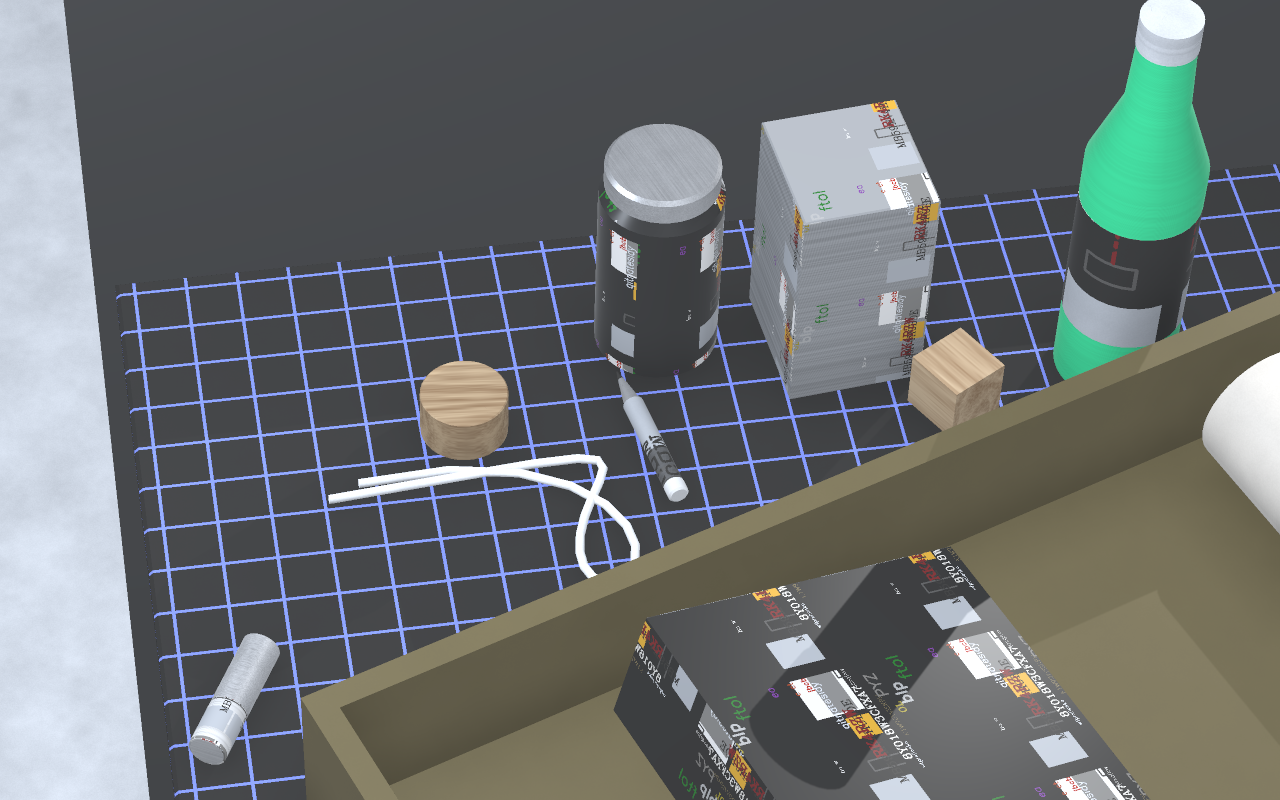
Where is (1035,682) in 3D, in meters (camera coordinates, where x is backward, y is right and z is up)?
(-1.755, 0.177, -0.126)

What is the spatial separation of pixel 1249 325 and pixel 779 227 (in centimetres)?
23.1

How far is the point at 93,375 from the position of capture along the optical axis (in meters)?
2.912

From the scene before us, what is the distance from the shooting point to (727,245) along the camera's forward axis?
2.019 metres

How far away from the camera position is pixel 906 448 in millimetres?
1830

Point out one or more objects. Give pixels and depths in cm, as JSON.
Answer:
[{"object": "bottle", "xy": [1138, 202], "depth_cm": 185.1}]

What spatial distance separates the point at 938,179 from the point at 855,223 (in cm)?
31.4

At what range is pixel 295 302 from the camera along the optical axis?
198.3 centimetres

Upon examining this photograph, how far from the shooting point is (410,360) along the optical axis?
195.9 centimetres

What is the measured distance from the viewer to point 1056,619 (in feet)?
6.091

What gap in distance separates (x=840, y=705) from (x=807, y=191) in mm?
281

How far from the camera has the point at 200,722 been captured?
178.7 centimetres

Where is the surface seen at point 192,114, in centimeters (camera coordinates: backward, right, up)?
(-203.8, -23.2, 14.8)

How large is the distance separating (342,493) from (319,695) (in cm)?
19.1

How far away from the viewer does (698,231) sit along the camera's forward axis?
187.9cm

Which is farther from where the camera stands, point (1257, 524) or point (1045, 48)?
point (1045, 48)

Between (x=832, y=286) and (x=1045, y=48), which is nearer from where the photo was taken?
(x=832, y=286)

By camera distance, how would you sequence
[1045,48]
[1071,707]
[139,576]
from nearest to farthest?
1. [1071,707]
2. [1045,48]
3. [139,576]
